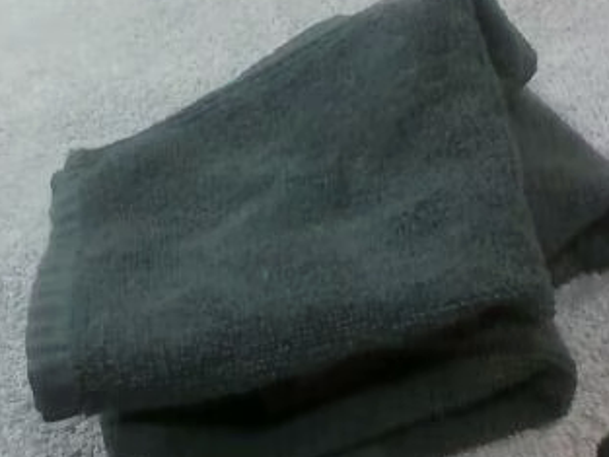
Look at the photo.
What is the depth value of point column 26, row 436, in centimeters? 37.8 cm.
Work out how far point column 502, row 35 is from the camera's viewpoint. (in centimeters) 38.7 cm.
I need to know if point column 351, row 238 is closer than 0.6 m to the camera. Yes.
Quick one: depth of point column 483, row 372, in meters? 0.324 m.
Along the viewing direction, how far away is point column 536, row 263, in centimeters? 31.7 cm.
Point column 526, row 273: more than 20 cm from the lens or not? Yes.
